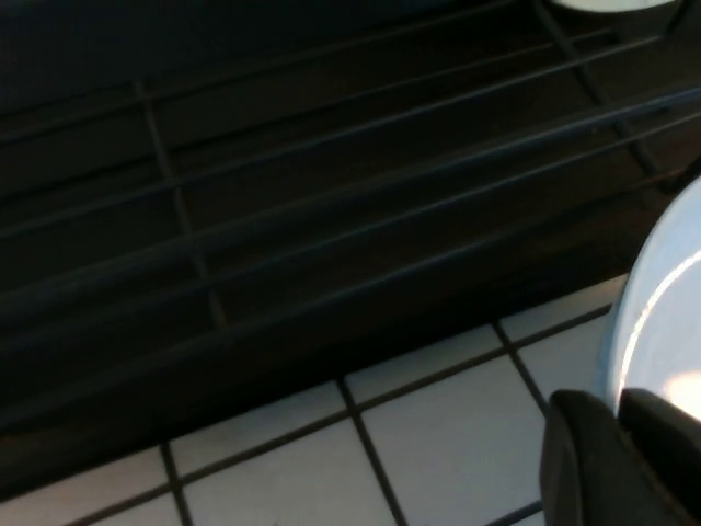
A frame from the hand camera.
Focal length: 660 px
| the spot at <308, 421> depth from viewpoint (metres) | 0.230 |
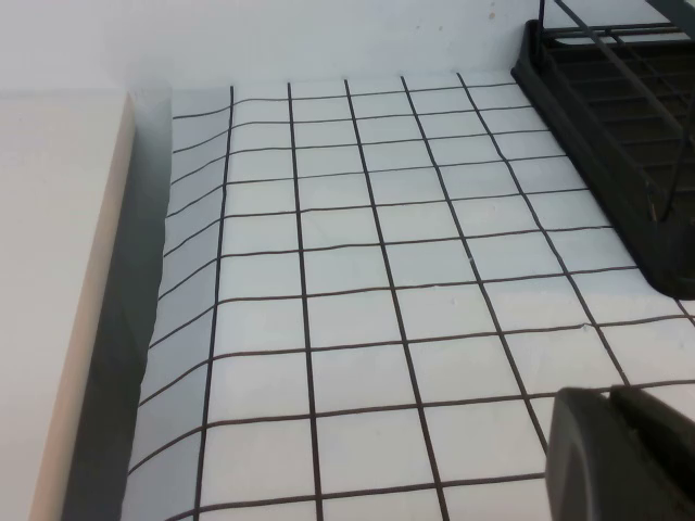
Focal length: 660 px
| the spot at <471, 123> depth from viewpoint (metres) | 0.550 |
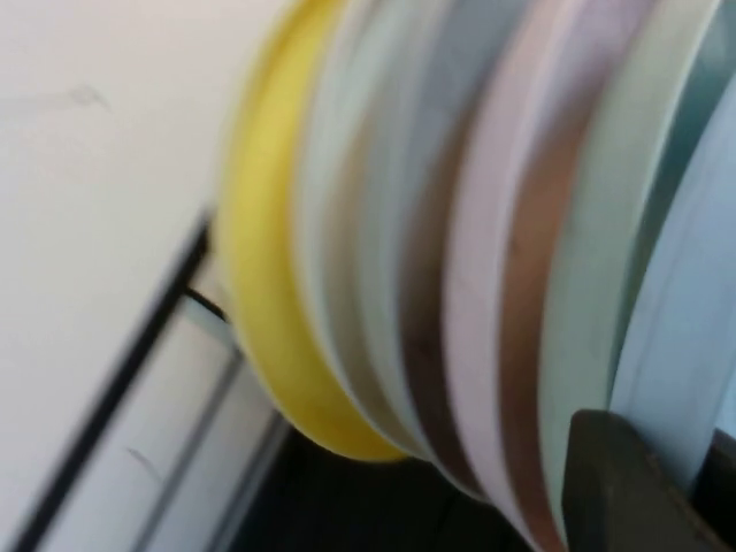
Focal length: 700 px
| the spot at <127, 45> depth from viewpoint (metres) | 0.292 |
